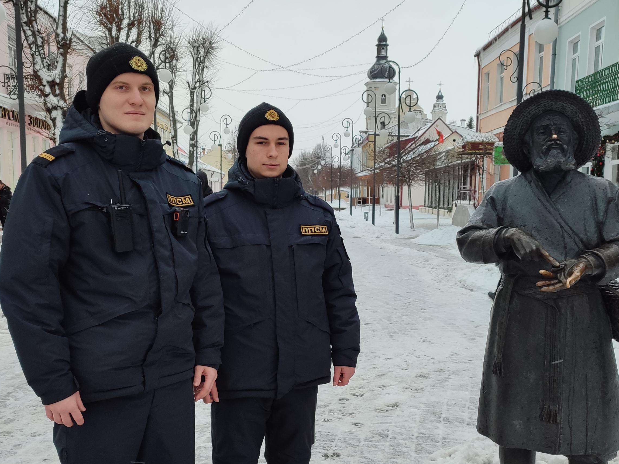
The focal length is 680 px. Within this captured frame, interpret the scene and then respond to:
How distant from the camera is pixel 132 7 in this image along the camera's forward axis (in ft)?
88.0

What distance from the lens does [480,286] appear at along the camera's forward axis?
11.9m

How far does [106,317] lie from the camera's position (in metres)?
2.22

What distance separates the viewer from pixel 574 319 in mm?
2776

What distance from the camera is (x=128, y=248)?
225 cm

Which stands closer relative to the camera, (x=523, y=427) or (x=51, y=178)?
(x=51, y=178)

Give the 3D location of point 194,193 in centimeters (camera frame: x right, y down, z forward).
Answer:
(-42, -14, 259)

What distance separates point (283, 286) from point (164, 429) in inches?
28.3

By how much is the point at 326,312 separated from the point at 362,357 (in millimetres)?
4163

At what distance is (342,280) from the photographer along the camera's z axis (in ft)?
9.51

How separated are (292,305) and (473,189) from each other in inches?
1418

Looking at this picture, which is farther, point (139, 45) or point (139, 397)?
point (139, 45)

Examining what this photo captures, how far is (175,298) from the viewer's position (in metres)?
2.37

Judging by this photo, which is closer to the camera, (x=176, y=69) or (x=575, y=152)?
(x=575, y=152)

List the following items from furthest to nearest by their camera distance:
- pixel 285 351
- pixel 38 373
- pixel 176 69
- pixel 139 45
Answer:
pixel 176 69 → pixel 139 45 → pixel 285 351 → pixel 38 373

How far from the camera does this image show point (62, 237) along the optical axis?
2212 millimetres

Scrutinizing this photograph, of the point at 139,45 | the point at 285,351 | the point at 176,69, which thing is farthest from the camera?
the point at 176,69

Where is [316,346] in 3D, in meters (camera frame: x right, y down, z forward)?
(0.03, 0.47, 2.74)

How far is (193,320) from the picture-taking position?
8.20 feet

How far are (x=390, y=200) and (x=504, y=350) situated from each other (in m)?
67.3

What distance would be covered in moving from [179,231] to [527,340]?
4.98ft

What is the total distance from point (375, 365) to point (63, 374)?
4.76m

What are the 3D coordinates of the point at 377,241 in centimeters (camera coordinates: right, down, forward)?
(232, 34, 2318)
